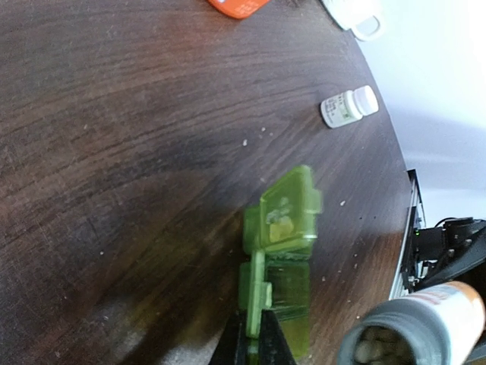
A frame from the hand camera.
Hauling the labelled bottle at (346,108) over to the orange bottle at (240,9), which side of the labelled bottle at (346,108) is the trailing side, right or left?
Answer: right
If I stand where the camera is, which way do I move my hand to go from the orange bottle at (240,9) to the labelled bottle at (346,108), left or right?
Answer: right
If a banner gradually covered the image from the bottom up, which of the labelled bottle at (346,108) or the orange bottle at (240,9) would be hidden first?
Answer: the labelled bottle
